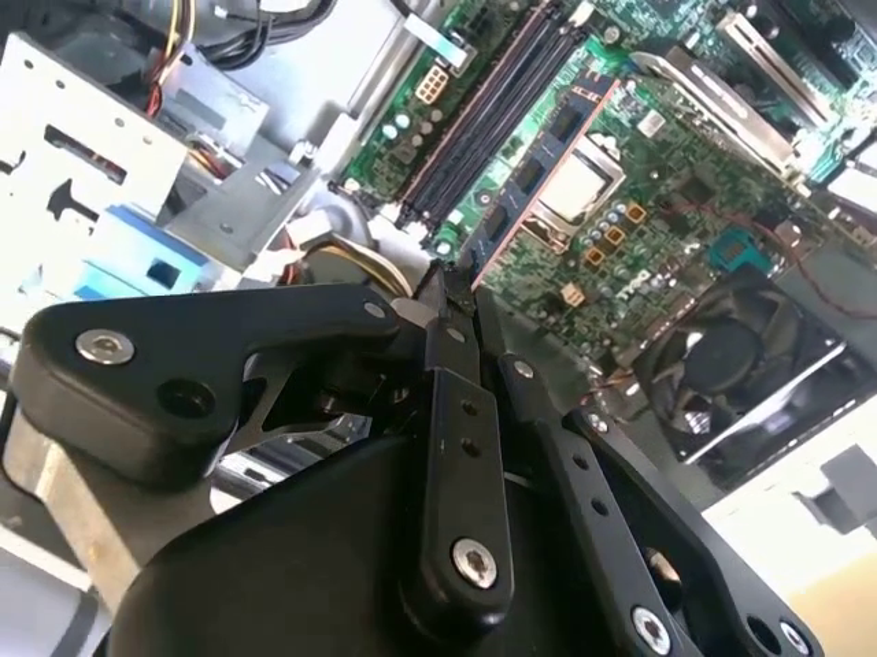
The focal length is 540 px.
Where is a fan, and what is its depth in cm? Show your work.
Pixel: (747, 356)
Endpoints: (674, 454), (814, 318)
Apparent size = sqrt((814 - 674)^2 + (454 - 318)^2) = 195 px
Physical size ≈ 9.4 cm
Depth = focal length * physical size / apparent size = 540 * 9.4 / 195 = 26.0 cm
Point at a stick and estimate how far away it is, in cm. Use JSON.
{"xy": [547, 159], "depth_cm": 16.1}
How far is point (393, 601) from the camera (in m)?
0.062
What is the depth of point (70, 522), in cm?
6.7
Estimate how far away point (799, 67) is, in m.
0.298
